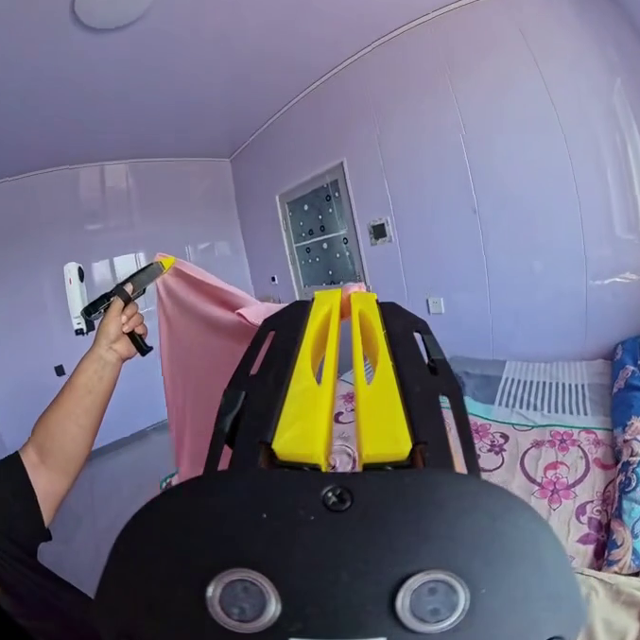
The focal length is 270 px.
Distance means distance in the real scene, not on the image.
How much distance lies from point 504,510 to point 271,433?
0.06 metres

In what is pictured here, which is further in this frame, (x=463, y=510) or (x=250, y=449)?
(x=250, y=449)

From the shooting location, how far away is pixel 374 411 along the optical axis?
0.230 ft

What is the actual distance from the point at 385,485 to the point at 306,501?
0.02 meters

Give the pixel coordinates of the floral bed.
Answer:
(549, 465)

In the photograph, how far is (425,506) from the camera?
0.145ft

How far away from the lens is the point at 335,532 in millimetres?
42

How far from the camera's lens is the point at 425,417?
6.7 cm

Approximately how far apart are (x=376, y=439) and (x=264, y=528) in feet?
0.11

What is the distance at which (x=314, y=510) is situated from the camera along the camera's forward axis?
0.05 meters

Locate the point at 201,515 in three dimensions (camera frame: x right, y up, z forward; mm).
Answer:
(-25, -41, 45)

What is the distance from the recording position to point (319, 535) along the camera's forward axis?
0.138 feet

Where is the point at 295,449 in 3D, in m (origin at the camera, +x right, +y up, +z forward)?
(-0.007, -0.033, 0.064)

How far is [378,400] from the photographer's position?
7.3cm

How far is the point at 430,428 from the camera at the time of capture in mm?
64

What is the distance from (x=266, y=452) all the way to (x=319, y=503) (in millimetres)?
22
